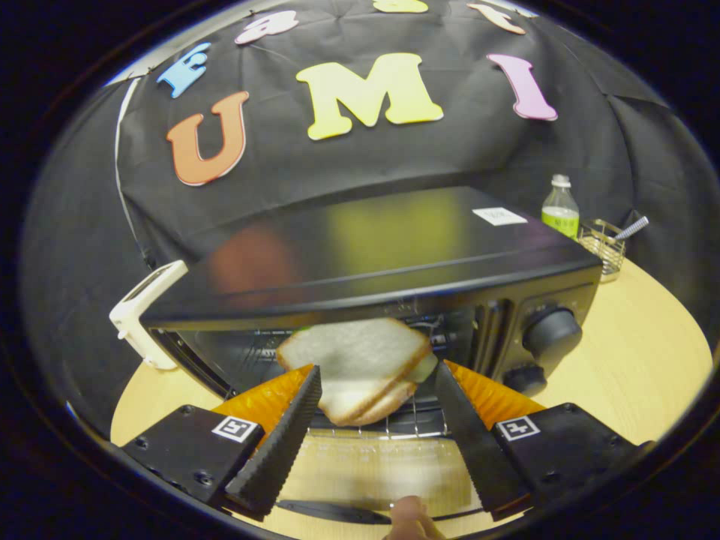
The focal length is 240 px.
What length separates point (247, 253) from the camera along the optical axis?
195 millimetres

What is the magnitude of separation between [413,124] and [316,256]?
0.531m

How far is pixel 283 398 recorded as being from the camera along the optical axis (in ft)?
0.319

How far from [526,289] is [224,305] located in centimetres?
15.2

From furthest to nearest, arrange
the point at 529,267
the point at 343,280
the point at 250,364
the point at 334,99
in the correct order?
1. the point at 334,99
2. the point at 250,364
3. the point at 343,280
4. the point at 529,267

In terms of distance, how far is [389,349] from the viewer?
162mm

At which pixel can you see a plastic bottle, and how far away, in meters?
(560, 206), 0.235 meters

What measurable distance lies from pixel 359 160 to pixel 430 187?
0.603ft

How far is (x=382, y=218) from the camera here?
0.641 feet

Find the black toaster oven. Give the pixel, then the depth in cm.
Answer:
(374,254), 13.2 cm

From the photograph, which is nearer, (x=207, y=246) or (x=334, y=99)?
(x=334, y=99)

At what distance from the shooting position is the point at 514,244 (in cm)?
10.8

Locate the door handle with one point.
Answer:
[337, 511]

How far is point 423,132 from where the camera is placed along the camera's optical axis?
0.475 m

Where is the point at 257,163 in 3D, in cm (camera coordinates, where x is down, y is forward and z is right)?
(-31.5, 53.0, -27.3)

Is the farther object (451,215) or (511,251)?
(451,215)

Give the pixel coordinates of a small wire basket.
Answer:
[603,247]

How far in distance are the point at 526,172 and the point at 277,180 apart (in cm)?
65.0

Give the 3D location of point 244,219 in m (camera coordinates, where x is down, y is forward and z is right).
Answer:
(-0.156, 0.584, -0.315)

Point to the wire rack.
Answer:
(389, 428)

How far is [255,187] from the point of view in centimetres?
55.4

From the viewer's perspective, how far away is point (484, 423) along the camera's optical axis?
66 mm
